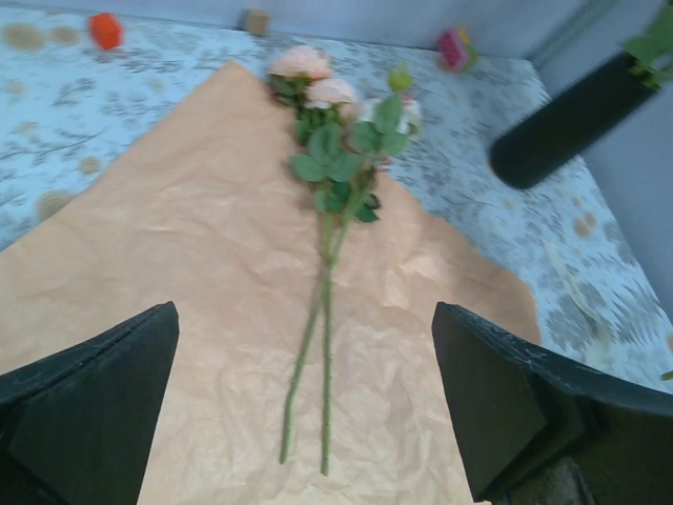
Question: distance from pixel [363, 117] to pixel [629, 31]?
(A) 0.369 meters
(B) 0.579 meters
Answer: B

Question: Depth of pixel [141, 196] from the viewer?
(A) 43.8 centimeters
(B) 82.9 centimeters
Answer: A

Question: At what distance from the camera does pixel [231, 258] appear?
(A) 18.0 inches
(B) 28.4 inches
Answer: A

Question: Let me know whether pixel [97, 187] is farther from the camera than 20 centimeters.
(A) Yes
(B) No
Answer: A

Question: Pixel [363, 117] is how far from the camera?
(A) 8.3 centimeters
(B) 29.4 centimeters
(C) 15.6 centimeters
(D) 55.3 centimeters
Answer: D

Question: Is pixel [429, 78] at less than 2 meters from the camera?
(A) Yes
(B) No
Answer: A

